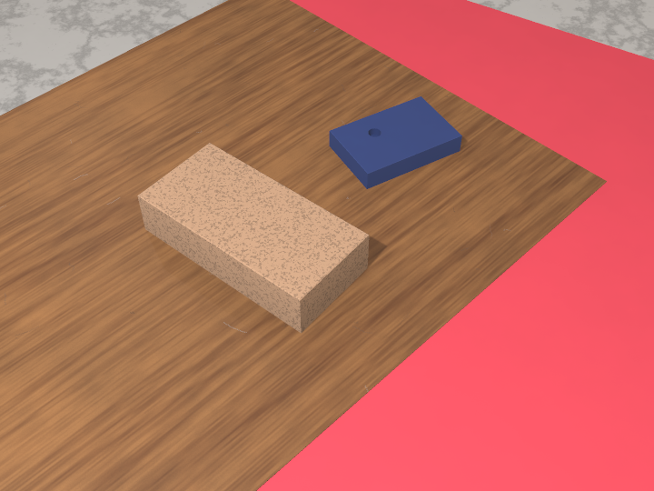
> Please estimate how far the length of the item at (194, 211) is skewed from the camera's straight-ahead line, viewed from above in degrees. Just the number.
51
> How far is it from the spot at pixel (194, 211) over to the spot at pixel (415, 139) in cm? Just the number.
21.0
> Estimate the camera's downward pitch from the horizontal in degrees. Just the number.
48
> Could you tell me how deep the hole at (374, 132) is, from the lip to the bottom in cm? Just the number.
0.7
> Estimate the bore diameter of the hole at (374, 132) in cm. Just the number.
1.2
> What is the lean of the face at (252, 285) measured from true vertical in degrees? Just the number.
0
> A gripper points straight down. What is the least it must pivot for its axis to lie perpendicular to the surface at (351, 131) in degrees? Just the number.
0
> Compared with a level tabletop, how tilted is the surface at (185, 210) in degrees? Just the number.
0
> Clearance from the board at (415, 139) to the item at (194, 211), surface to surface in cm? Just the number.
7.1
